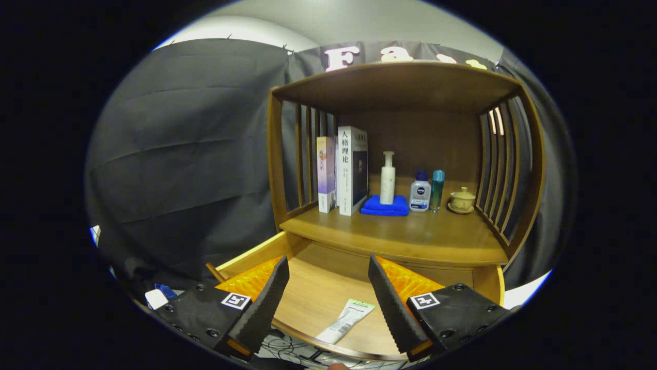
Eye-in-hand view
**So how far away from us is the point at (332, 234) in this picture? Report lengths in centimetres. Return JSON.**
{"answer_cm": 35.0}

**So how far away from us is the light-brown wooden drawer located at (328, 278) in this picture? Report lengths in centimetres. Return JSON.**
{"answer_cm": 32.4}

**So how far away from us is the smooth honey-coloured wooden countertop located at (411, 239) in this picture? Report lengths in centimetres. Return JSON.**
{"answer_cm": 30.1}

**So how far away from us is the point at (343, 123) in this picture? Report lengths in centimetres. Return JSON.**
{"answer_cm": 64.1}

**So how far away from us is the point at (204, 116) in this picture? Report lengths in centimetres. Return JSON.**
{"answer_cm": 65.4}

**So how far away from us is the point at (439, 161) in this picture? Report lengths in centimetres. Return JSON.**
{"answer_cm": 48.6}

